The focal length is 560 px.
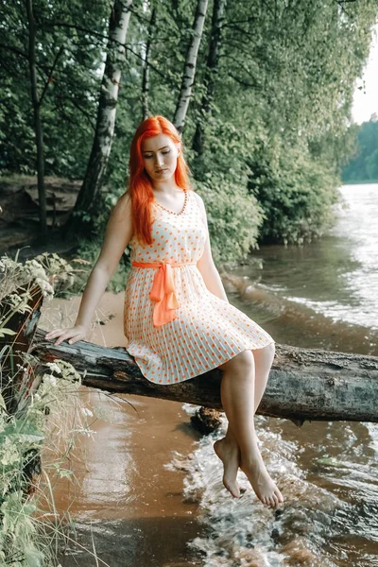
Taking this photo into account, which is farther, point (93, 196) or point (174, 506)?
point (93, 196)

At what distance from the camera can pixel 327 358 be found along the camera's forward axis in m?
3.08

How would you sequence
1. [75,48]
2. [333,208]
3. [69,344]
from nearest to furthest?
[69,344] → [75,48] → [333,208]

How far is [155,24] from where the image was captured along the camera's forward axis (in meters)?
8.54

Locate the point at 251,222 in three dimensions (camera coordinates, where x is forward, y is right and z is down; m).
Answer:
(10.36, 1.16, -1.12)

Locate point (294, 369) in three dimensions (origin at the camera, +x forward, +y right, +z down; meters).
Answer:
(2.96, 0.55, 0.45)

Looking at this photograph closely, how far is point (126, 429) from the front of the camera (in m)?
4.12

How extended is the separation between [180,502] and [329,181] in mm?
15690

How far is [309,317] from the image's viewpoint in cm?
790

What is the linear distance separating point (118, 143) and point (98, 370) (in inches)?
261

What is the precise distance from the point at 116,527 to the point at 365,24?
9478 mm

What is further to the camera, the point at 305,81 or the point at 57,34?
the point at 305,81

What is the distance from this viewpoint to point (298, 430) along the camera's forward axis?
14.3 ft

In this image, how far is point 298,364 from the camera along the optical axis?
299 cm

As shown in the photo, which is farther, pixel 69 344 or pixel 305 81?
pixel 305 81

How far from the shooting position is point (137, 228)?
9.77 ft

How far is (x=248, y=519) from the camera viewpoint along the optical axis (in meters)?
3.14

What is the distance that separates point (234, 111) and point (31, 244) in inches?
232

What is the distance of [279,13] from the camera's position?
32.9 feet

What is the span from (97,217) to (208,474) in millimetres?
4768

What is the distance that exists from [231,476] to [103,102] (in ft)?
19.5

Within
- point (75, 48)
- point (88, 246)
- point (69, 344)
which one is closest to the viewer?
point (69, 344)

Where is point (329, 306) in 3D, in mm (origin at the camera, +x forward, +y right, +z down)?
(8602, 2143, 354)
